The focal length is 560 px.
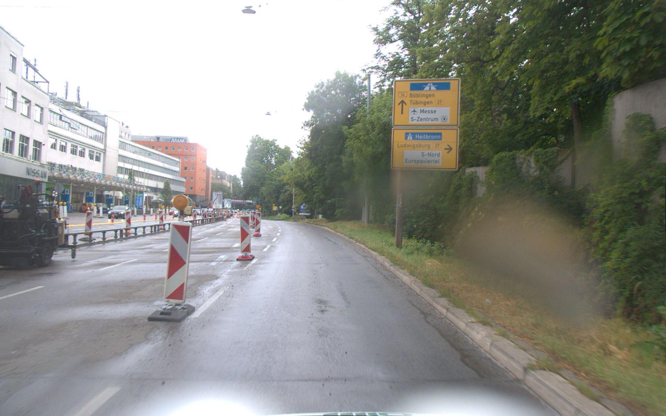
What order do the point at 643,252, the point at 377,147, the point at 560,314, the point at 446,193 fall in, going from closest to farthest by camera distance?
the point at 560,314, the point at 643,252, the point at 446,193, the point at 377,147

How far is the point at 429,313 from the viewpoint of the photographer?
823 centimetres

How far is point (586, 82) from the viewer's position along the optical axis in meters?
10.7

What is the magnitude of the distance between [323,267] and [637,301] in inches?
302

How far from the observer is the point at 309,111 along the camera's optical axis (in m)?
52.3

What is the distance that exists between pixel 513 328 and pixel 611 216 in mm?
3863

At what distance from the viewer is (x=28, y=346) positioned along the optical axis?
6082 millimetres

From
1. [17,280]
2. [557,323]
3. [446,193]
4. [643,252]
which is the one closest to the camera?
[557,323]

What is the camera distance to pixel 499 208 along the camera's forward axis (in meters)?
16.8

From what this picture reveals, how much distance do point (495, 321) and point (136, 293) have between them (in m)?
6.26

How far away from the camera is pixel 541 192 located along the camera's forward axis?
15865 millimetres

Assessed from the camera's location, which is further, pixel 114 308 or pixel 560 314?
pixel 114 308

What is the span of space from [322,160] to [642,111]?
1785 inches

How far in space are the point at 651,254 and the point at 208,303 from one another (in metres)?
6.80

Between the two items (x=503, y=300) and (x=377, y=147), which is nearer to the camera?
(x=503, y=300)

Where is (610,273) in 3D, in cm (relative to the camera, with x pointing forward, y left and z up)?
(893, -434, -105)

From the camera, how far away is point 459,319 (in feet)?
25.0

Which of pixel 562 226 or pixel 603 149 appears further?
pixel 562 226

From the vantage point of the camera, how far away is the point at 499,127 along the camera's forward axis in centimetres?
2623

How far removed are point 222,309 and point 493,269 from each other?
9.15 metres

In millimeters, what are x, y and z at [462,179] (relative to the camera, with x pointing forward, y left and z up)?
(23906, -5314, 1015)

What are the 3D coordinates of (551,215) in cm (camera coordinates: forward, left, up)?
(1475, -562, -28)

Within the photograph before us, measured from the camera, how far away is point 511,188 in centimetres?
1661
